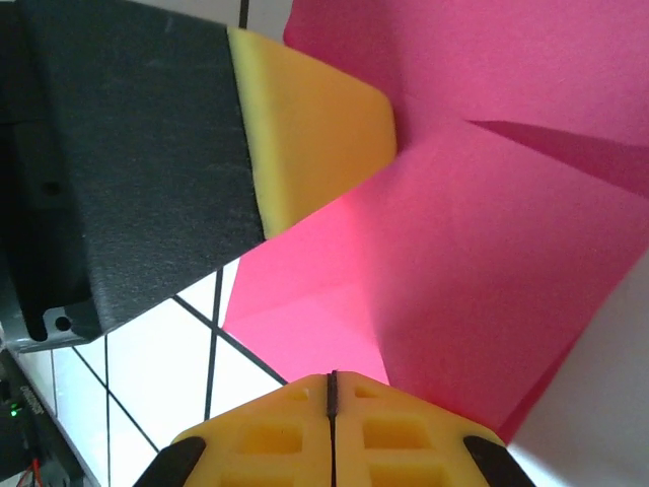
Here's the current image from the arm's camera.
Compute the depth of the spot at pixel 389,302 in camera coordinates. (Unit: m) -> 0.10 metres.
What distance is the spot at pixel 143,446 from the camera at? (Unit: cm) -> 23 centimetres.
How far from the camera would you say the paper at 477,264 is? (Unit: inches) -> 3 inches.
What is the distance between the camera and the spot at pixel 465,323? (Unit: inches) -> 4 inches.
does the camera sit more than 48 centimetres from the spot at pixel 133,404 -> No.
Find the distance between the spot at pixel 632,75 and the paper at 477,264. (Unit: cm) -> 4 centimetres.
